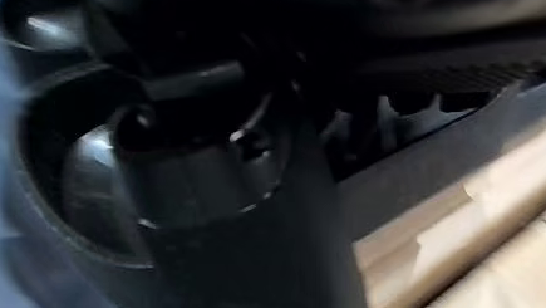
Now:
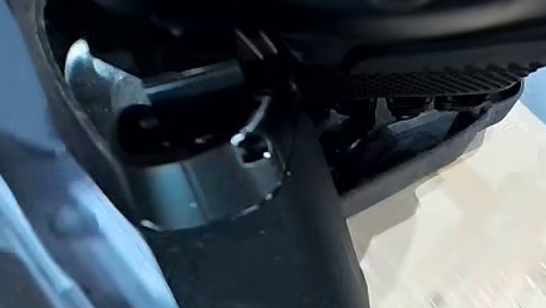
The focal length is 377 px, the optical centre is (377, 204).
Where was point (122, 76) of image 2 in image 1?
moved
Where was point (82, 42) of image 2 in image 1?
moved
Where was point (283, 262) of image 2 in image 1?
on the gripper
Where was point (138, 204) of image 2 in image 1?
on the gripper
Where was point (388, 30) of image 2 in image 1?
on the gripper
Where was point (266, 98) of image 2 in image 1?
on the gripper
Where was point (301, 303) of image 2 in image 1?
on the gripper
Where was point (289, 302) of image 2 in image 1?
on the gripper
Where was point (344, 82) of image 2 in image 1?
on the gripper
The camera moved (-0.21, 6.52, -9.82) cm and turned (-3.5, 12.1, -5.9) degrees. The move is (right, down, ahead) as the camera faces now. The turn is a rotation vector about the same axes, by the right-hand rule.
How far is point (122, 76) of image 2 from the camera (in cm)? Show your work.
Same point in image 1: it moved, so can't triangulate
Depth by eye ~ 6.4 cm
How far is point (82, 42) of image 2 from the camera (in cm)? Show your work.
Same point in image 1: it moved, so can't triangulate
Depth by eye ~ 6.6 cm
